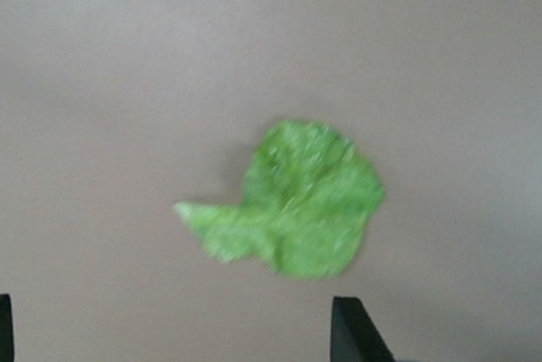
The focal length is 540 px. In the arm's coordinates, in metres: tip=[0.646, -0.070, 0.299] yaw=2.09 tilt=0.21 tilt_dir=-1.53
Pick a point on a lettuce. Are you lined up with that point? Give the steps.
Lettuce: pixel (295, 201)
Spot straight below the gripper: (260, 198)
Offset right in the image ~ 0.029 m
Offset up in the image ~ -0.002 m
Image right, in the arm's axes = (cos(yaw), sin(yaw)) = (cos(2.09), sin(2.09)) = (-0.496, 0.868)
Image up, in the arm's axes = (-sin(yaw), cos(yaw)) = (-0.868, -0.496)
Move = offset right * image right + offset up * image up = 0.029 * (-0.496, 0.868) + (-0.002) * (-0.868, -0.496) = (-0.013, 0.026) m
Goal = tip + move = (0.646, -0.070) + (-0.013, 0.026) = (0.633, -0.044) m
Distance to move = sqrt((-0.013)**2 + 0.026**2) = 0.029 m
Lined up (within 0.02 m)? 0.029 >= 0.02, so no
